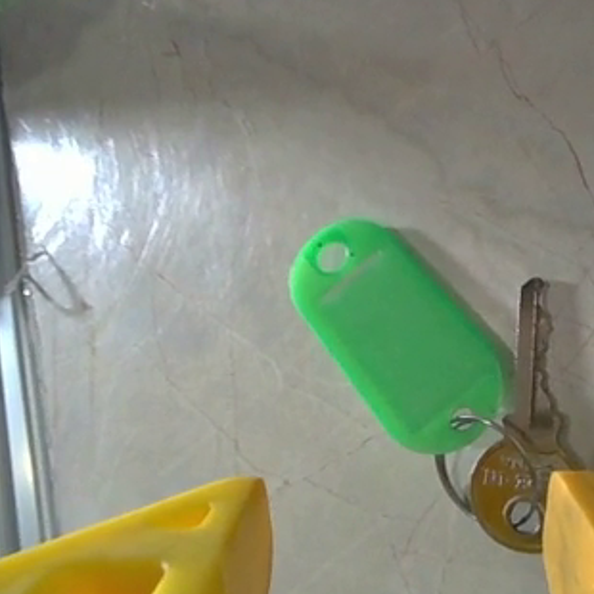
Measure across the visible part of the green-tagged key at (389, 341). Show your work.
Real span ~ 2.2 cm
Edges: (351, 378), (443, 292)
Apparent span = sqrt((443 - 351)**2 + (378 - 292)**2) = 126 px
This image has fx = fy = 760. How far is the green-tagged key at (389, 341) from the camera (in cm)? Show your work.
Distance from the camera = focal length * real span / apparent span = 760 * 2.2 / 126 = 13.3 cm
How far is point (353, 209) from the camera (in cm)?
14.3
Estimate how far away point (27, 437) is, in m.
0.193
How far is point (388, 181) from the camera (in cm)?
14.0
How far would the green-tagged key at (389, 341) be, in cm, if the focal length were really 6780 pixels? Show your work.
Distance from the camera = focal length * real span / apparent span = 6780 * 2.2 / 126 = 118.4 cm
